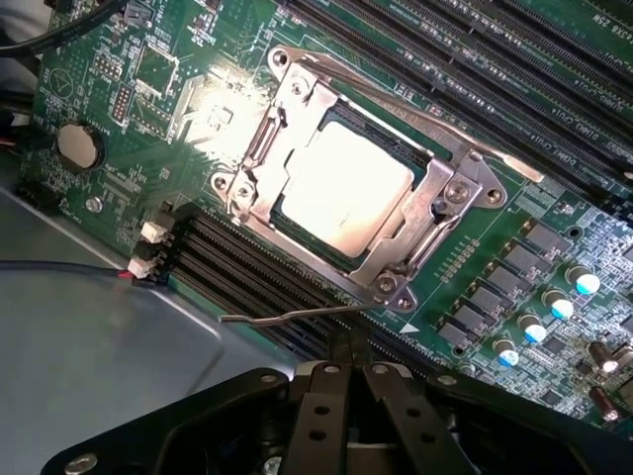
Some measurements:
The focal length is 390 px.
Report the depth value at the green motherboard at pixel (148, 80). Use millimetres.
Roughly 161 mm
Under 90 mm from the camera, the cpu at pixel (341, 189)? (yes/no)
No
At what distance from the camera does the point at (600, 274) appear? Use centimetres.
Roughly 14.4 cm
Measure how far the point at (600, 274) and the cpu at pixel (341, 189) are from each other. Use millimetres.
Roughly 102 mm
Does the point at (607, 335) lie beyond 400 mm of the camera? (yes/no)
No
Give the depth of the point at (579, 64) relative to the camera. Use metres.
Roughly 0.123 m
